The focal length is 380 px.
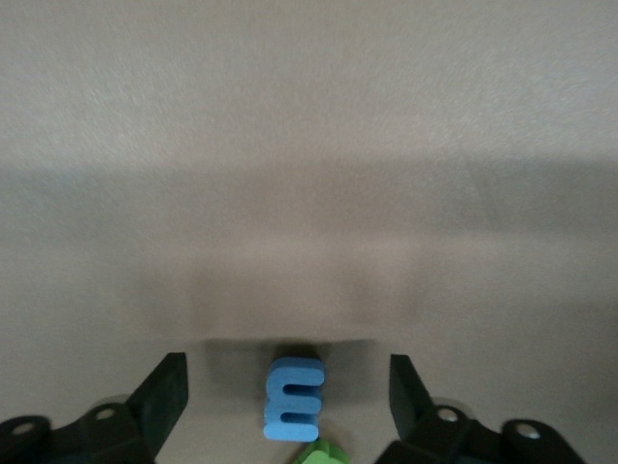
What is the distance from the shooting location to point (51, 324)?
157 millimetres

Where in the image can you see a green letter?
[323, 453]

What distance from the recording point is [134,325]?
0.16 m

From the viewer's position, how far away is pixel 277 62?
0.14 meters

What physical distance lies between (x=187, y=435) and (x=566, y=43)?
22.3 centimetres

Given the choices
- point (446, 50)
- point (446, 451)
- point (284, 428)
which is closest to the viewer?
point (446, 451)

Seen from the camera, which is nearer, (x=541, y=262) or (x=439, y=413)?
(x=439, y=413)

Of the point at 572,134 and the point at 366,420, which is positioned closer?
the point at 572,134

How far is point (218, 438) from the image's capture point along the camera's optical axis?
169mm

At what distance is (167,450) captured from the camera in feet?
0.56

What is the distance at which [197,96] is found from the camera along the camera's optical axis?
14.0cm

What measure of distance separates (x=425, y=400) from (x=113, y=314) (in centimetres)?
12.7

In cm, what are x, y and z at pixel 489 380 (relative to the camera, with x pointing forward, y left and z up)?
(16.5, -8.1, -6.6)

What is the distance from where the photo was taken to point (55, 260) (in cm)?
15.2

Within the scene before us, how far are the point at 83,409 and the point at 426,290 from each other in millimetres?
159

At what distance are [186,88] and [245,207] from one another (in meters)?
0.05

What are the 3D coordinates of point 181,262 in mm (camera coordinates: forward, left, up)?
(153, 52, -12)

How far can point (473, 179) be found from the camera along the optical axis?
0.15 metres
